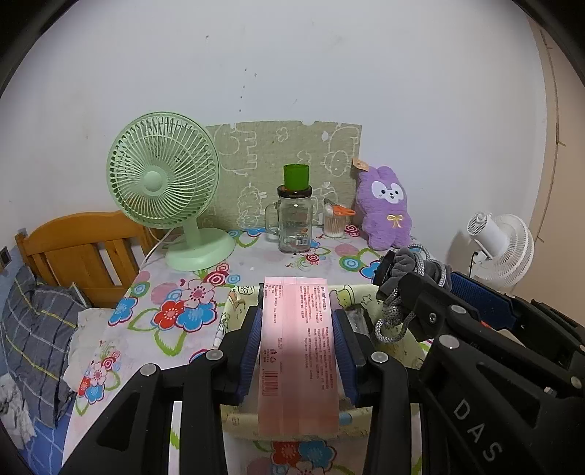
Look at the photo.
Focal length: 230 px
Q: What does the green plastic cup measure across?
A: Roughly 4.9 cm.
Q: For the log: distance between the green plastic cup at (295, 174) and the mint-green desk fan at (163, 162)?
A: Roughly 24.6 cm.
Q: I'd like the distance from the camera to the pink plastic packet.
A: Roughly 8.9 cm.
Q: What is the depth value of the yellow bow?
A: Roughly 48.5 cm.
